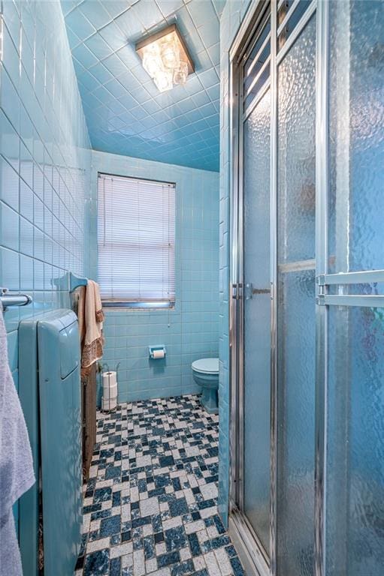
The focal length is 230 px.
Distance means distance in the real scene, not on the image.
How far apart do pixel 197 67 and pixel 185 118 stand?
42 centimetres

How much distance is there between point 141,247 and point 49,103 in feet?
5.03

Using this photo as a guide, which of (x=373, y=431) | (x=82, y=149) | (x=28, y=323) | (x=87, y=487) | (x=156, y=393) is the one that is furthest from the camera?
(x=156, y=393)

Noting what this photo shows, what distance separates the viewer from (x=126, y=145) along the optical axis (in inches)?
88.2

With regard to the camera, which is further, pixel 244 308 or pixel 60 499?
pixel 244 308

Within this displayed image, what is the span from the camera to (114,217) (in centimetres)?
240

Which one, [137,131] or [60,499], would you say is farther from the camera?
[137,131]

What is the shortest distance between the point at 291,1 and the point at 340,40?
38cm

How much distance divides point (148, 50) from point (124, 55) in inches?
6.4

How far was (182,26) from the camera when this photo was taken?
124 cm

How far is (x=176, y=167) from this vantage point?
256cm

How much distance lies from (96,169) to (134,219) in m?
0.59

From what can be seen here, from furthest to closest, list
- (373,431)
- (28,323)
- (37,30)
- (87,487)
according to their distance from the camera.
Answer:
1. (87,487)
2. (37,30)
3. (28,323)
4. (373,431)

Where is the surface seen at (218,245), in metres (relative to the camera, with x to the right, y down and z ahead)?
(0.31, -0.50, 2.71)

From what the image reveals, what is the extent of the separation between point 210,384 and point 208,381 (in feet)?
0.11

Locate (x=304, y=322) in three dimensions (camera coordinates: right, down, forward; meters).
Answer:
(0.36, 0.11, 0.73)

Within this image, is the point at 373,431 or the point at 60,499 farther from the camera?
the point at 60,499

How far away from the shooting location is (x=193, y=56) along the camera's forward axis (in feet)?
4.59

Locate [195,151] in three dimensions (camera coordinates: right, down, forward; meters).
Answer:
(0.04, -1.37, 2.31)

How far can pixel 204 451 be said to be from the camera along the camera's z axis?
169 centimetres

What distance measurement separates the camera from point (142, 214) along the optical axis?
249cm

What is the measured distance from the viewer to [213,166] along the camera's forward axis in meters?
2.57

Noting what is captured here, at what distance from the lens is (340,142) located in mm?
589
